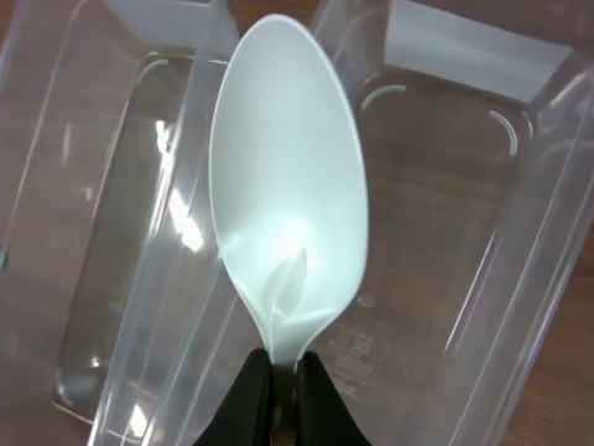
Checking: how far is the spot at pixel <512, 61> from my camera right now, in millimetres? 217 millimetres
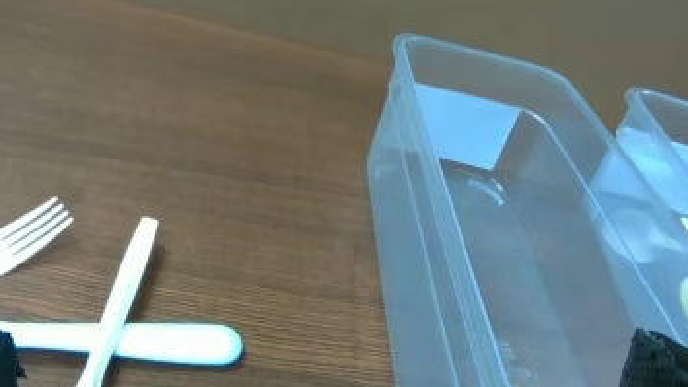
Checking: how far is the forks near <51, 335> from my camera right now, in millimetres? 276 millimetres
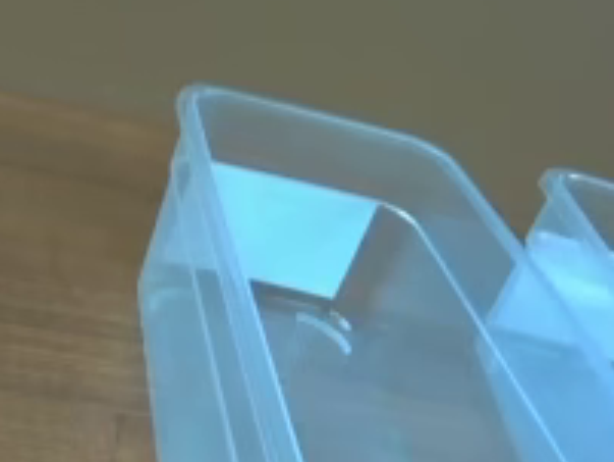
Checking: how far is the spot at pixel <475, 451> from my camera right now, in millimetres? 431 millimetres
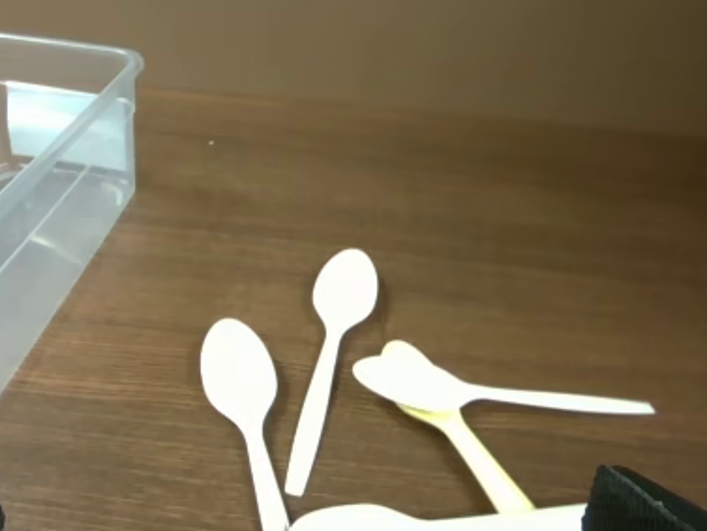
Checking: how far is the spot at pixel <460, 353> from my camera right now, in millimetres? 357 millimetres
